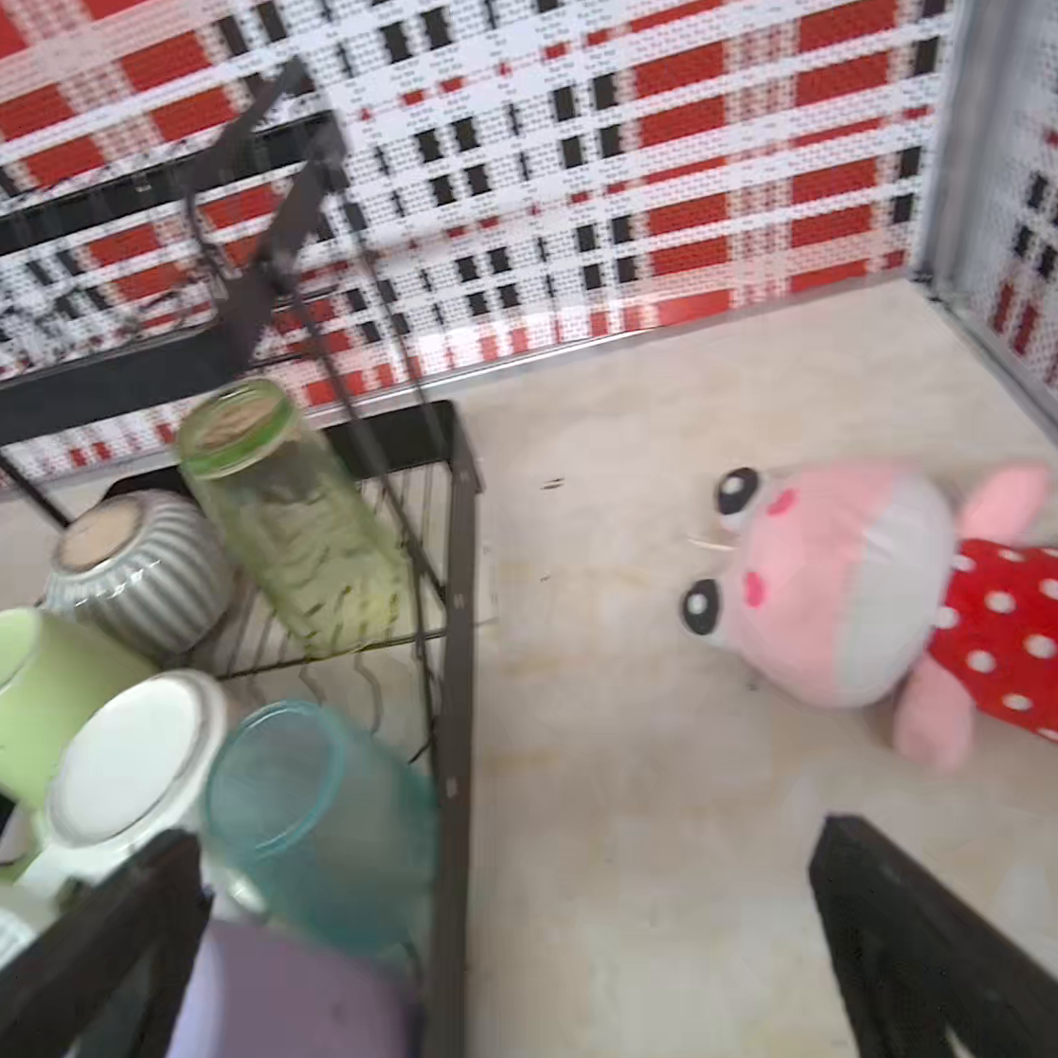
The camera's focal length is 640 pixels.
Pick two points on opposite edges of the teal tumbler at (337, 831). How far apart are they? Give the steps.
True size ≈ 9.6 cm
Endpoints: (211, 767), (432, 880)
Size in pixels = √((432 - 211)² + (880 - 767)²) = 248 px
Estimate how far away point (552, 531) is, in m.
0.44
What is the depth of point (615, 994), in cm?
26.6
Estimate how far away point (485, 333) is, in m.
0.62
